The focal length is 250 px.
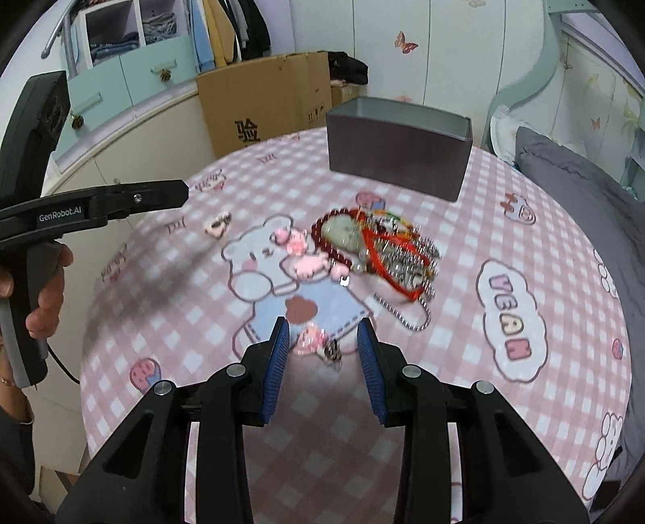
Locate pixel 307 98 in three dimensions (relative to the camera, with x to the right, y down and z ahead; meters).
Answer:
(-0.048, -0.565, 0.729)

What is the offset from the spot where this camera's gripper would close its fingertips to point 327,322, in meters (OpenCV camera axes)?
(0.002, -0.001, 0.018)

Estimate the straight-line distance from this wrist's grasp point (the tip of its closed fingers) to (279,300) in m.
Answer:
0.04

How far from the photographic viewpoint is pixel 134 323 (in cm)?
14.9

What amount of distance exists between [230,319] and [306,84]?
2.761 feet

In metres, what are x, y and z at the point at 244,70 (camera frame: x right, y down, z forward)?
(-0.256, -0.639, 0.618)

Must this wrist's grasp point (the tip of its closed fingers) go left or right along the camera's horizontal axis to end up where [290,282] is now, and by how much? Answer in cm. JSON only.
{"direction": "left", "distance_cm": 2.2}

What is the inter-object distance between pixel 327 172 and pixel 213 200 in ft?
0.42

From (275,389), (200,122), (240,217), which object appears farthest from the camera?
(200,122)

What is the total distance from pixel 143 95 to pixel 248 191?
0.90 metres

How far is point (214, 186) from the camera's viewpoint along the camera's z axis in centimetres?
26.3

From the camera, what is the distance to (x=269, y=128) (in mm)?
787

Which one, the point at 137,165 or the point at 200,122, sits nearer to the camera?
the point at 137,165

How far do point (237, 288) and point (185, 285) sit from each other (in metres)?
0.05

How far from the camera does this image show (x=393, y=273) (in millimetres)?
164

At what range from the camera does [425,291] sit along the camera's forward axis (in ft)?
0.51

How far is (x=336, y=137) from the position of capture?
228 mm

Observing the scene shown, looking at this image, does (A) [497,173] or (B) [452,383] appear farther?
(A) [497,173]

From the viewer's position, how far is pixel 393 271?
0.538 ft

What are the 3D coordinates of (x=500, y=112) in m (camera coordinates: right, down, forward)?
(0.933, -0.780, 0.865)

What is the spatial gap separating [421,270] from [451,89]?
4.443ft

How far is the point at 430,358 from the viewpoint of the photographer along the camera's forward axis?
0.413 ft

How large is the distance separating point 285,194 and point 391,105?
17.2cm

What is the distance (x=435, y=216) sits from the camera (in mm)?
203

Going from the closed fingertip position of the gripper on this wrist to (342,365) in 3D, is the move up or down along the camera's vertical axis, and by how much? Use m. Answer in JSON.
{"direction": "down", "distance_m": 0.020}

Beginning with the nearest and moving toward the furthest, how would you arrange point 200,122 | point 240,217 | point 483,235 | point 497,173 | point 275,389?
point 275,389 < point 483,235 < point 240,217 < point 497,173 < point 200,122

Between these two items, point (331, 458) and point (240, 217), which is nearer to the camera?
point (331, 458)
